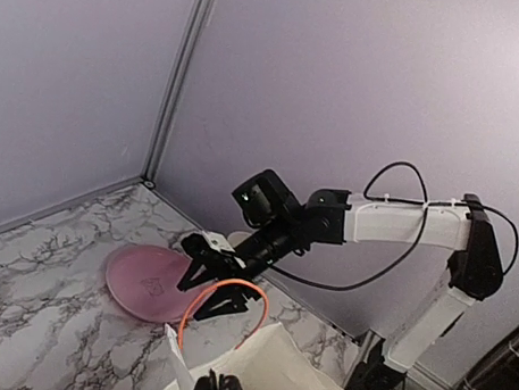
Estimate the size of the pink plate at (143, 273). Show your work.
Actual size ~ 18.0 cm
Edges: (115, 252), (187, 306)
Size in pixels = sqrt((187 - 115)**2 + (306 - 252)**2) = 90 px
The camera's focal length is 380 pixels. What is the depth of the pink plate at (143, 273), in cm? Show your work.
Depth = focal length * actual size / size in pixels = 380 * 18.0 / 90 = 76.0 cm
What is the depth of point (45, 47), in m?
0.609
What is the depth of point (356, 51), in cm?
69.7
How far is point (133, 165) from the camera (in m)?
1.029
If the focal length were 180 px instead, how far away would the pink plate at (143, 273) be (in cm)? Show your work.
Depth = focal length * actual size / size in pixels = 180 * 18.0 / 90 = 36.0 cm
